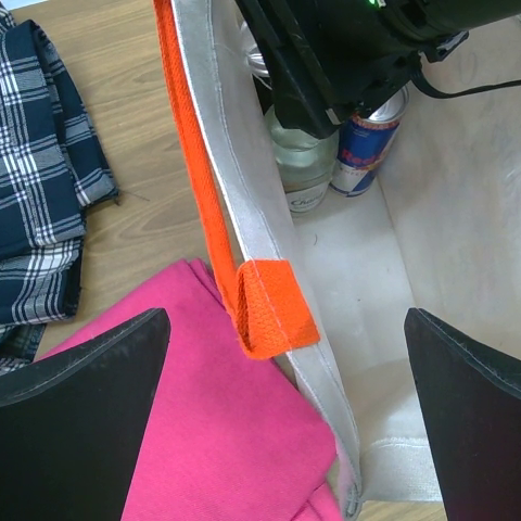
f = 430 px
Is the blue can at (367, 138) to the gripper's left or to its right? Right
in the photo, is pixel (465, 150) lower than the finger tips No
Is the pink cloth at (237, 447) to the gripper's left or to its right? Left
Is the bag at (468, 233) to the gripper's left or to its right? Right
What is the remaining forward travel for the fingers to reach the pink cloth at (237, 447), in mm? 30 millimeters
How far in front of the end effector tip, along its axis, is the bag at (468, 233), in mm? 130 millimeters
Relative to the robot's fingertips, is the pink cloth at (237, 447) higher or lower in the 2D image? Lower
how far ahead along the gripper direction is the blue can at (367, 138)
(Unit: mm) 206 millimeters
